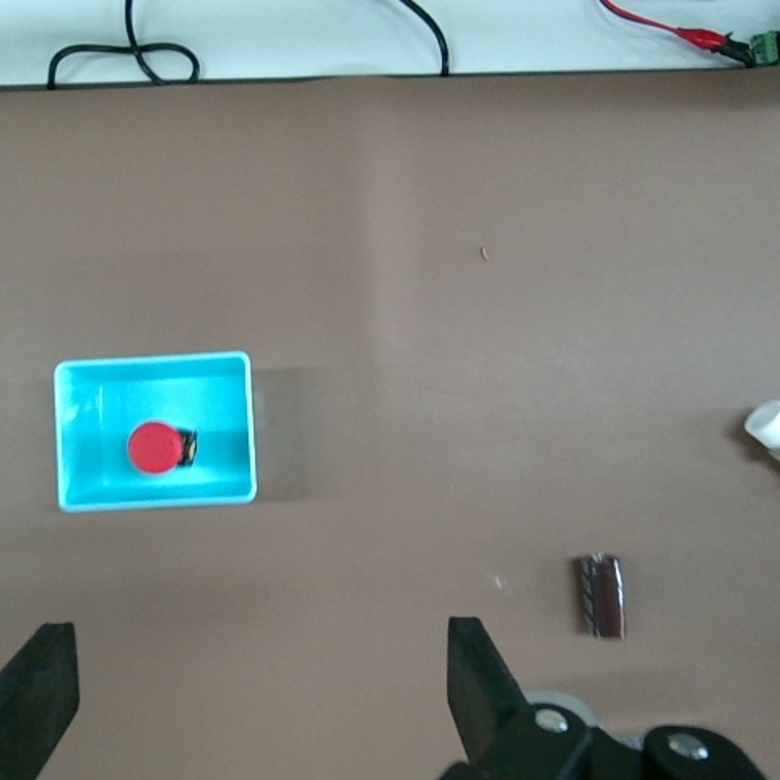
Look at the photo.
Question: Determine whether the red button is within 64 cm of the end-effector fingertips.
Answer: Yep

